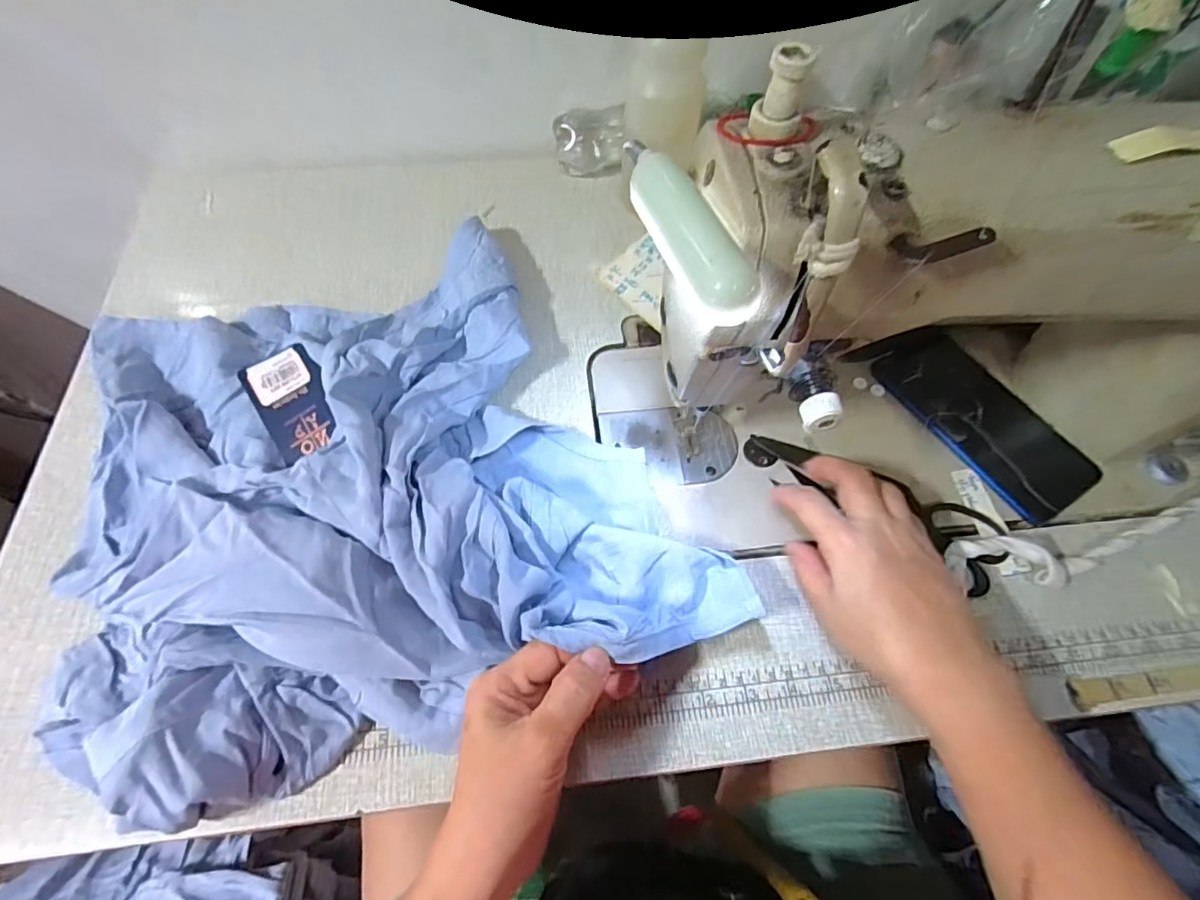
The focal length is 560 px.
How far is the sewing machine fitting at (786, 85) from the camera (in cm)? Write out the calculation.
Edge pixels: (794, 41), (768, 142)
Actual span parallel to the image plane: about 3.9 cm
Apparent span = sqrt((794 - 768)^2 + (142 - 41)^2) = 104 px
Depth = focal length * actual span / apparent span = 560 * 3.9 / 104 = 21.0 cm
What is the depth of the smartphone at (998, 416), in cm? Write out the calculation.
Edge pixels: (892, 339), (1070, 506)
Actual span parallel to the image plane: about 17.9 cm
Apparent span = sqrt((1070 - 892)^2 + (506 - 339)^2) = 244 px
Depth = focal length * actual span / apparent span = 560 * 17.9 / 244 = 41.1 cm
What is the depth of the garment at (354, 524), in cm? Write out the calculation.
Edge pixels: (54, 768), (744, 568)
Actual span parallel to the image plane: about 46.2 cm
Apparent span = sqrt((744 - 54)^2 + (768 - 568)^2) = 718 px
Depth = focal length * actual span / apparent span = 560 * 46.2 / 718 = 36.0 cm
